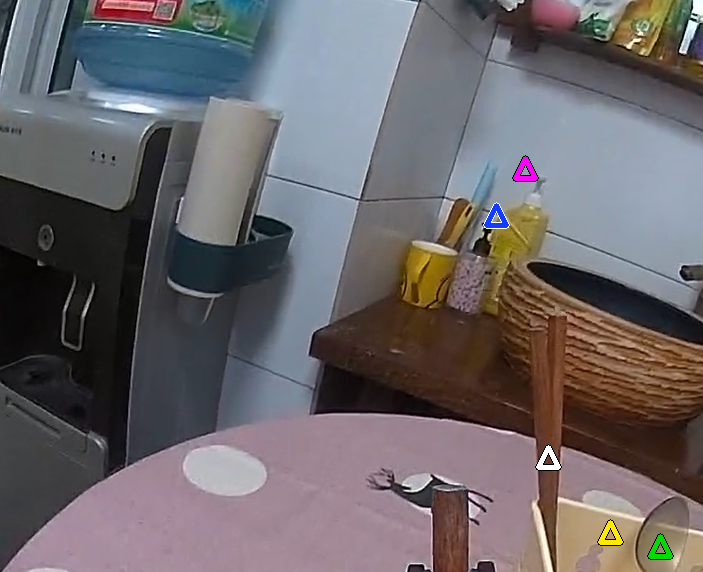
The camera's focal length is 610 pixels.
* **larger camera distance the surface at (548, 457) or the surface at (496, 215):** surface at (496, 215)
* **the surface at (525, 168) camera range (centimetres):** 114.0
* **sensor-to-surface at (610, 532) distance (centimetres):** 24.9
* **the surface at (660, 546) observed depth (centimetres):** 22.8
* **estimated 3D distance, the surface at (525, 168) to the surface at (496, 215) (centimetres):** 11.1
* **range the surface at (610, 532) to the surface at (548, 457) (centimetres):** 5.9
